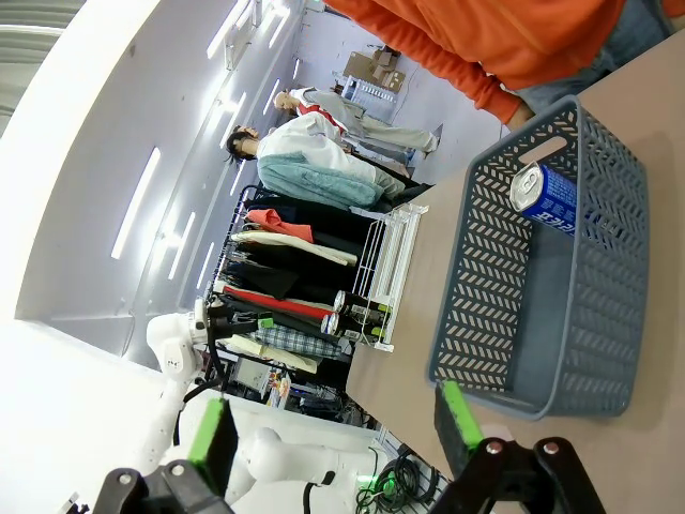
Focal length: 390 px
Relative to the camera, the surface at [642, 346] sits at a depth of 29.7 centimetres.
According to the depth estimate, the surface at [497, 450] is 9.1 centimetres from the camera.
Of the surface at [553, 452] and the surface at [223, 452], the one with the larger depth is the surface at [223, 452].
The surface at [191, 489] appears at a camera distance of 8.1 centimetres.
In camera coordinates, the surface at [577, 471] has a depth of 7.6 centimetres.
